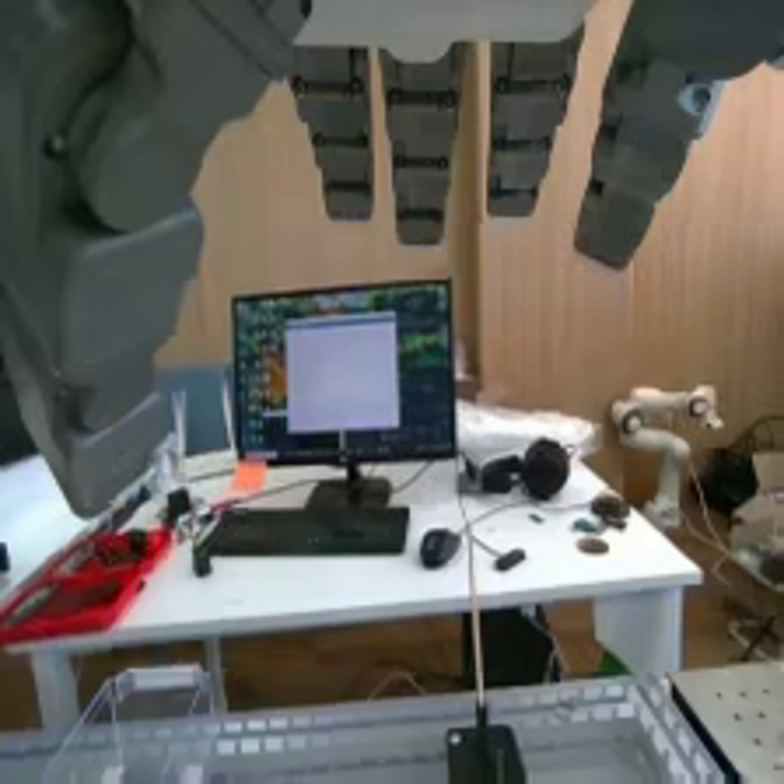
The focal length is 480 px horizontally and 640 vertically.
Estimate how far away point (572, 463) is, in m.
1.30
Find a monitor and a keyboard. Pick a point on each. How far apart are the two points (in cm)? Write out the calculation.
Monitor: at (362, 372), depth ≈ 117.2 cm
Keyboard: at (239, 533), depth ≈ 105.6 cm
Gap in the image plane ≈ 37.7 cm
Depth gap = 117.2 - 105.6 = 11.6 cm
Total distance = √(gap in the image plane² + depth gap²) = √(37.7² + 11.6²) = 39.4 cm
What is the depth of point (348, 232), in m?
2.80
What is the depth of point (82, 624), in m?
0.80
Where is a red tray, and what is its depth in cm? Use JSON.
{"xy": [78, 593], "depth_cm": 88.9}
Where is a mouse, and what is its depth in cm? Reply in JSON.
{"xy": [439, 544], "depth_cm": 92.0}
